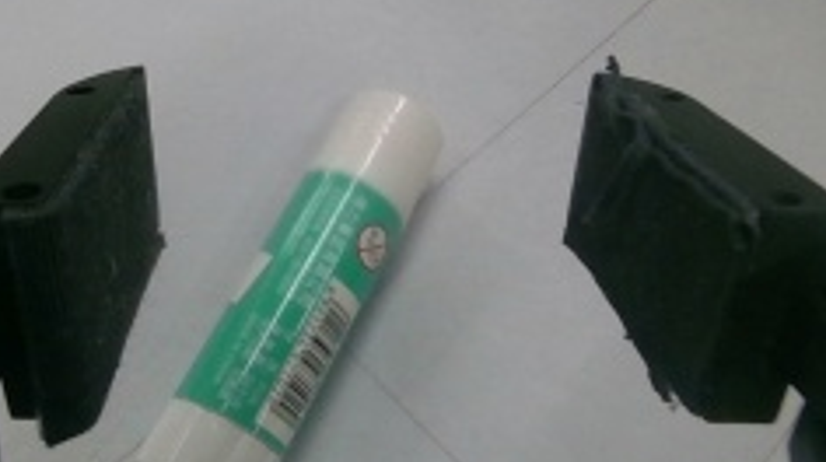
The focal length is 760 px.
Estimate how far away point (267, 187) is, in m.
0.19
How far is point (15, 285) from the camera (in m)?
0.08
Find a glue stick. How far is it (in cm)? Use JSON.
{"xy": [215, 449], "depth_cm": 13.7}
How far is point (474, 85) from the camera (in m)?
0.21
